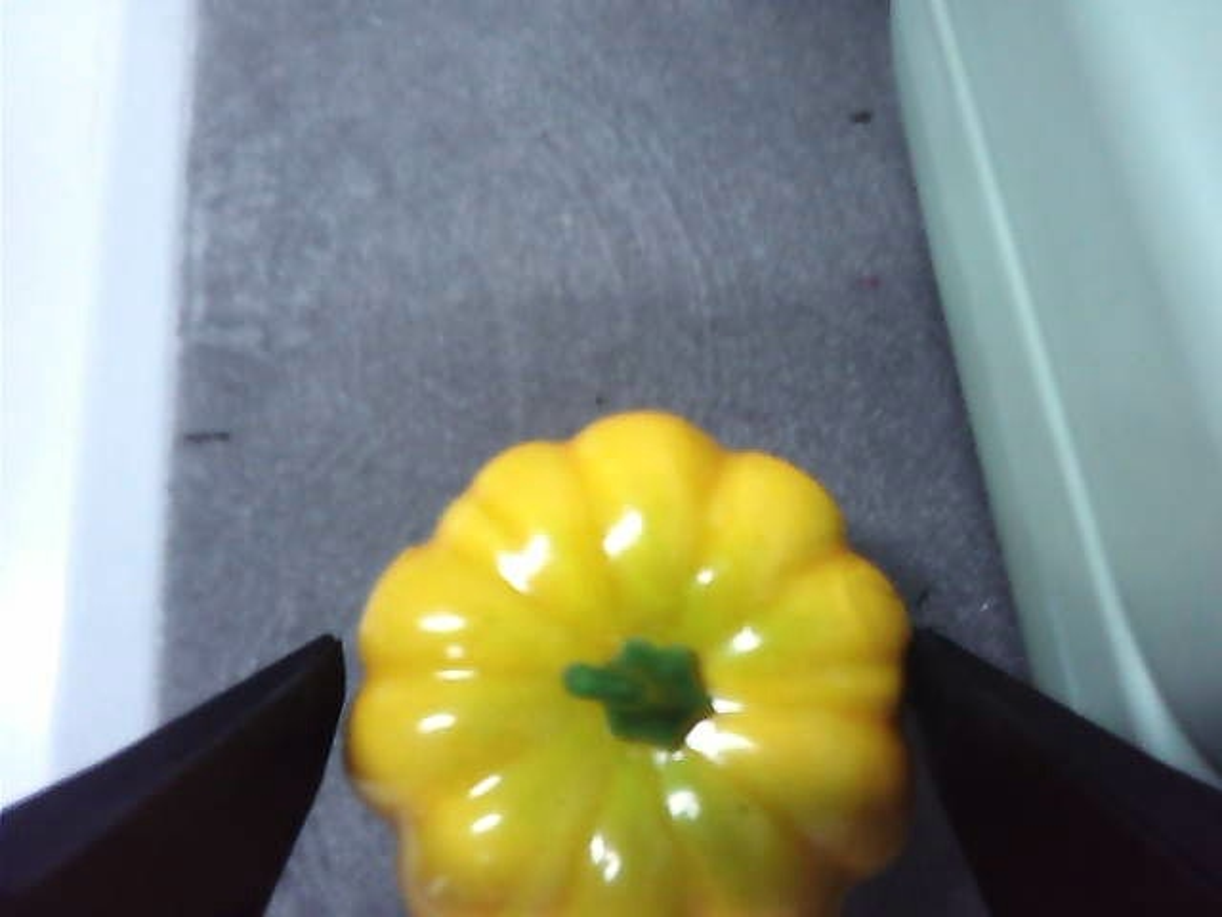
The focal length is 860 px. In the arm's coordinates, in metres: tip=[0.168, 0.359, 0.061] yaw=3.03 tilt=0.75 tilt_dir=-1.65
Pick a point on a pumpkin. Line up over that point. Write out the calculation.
Pumpkin: pixel (631, 669)
Spot straight below the gripper: (633, 662)
Error right in the picture ≈ 0.000 m
Error up in the picture ≈ -0.004 m
Picture right, in the arm's axes = (cos(yaw), sin(yaw)) = (cos(3.03), sin(3.03)) = (-0.994, 0.111)
Picture up, in the arm's axes = (-sin(yaw), cos(yaw)) = (-0.111, -0.994)
Move = error right × picture right + error up × picture up = 0.000 × (-0.994, 0.111) + (-0.004) × (-0.111, -0.994) = (0.000, 0.004) m
Goal = tip + move = (0.168, 0.359) + (0.000, 0.004) = (0.168, 0.363) m
Length of the move = √(0.000² + 0.004²) = 0.004 m
Lined up before the move (within 0.02 m)? 0.004 < 0.02, so yes
